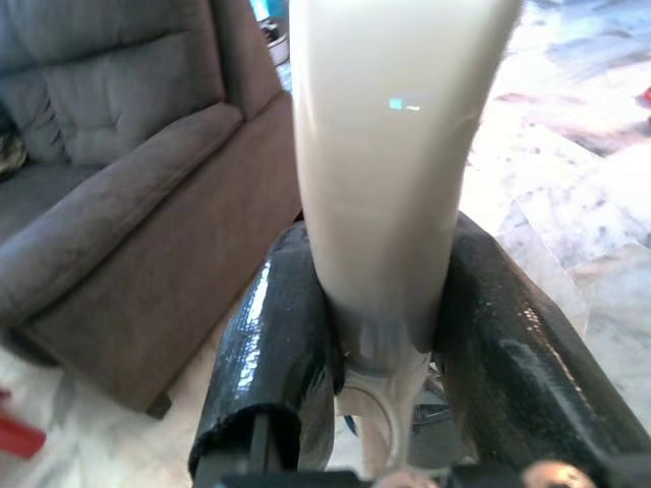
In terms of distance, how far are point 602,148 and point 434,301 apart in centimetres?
155.3

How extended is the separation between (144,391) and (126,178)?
1.582ft

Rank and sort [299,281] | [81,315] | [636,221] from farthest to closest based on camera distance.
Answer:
[636,221] > [81,315] > [299,281]

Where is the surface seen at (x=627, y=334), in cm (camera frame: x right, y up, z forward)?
(62.9, -19.5, 86.6)

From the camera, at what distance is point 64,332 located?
2.662 feet

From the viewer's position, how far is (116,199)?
33.45 inches

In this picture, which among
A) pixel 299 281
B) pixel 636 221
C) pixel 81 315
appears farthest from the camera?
pixel 636 221

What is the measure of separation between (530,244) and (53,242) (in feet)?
3.720

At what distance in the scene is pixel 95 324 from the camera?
83.1 cm

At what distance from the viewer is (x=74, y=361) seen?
83.8cm

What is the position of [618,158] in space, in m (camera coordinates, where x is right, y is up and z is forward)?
(0.896, 0.258, 1.266)

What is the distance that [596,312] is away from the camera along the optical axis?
92.2 cm

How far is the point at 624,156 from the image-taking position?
126.7 cm

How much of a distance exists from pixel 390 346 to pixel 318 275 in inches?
0.71

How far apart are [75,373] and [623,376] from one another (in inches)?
43.78

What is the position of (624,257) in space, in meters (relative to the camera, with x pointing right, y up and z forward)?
(0.722, -0.038, 1.004)

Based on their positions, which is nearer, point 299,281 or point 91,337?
point 299,281

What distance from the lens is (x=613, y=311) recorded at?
35.89 inches

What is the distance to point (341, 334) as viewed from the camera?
0.072 metres

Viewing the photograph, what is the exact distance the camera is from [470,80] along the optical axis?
77 mm

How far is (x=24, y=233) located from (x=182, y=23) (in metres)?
0.564

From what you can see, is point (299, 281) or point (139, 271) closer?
point (299, 281)

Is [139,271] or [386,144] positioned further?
[139,271]
